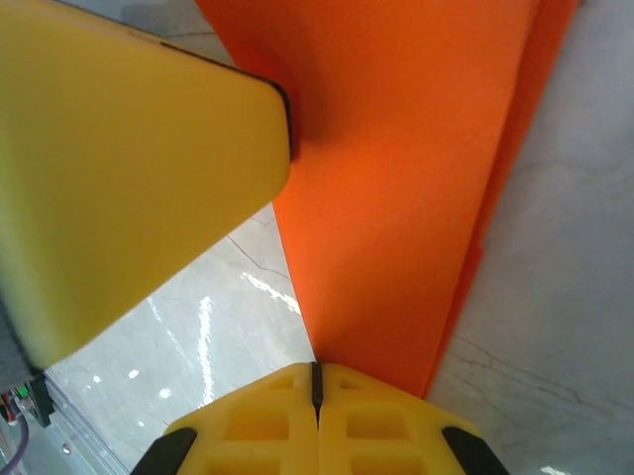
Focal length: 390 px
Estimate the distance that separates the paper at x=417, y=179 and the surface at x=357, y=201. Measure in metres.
The distance is about 0.011 m.
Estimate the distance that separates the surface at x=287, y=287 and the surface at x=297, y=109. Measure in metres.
The distance is about 0.042 m.
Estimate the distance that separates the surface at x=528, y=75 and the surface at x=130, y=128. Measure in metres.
The distance is about 0.046 m.
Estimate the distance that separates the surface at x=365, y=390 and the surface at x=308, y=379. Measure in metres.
The distance is about 0.012 m.
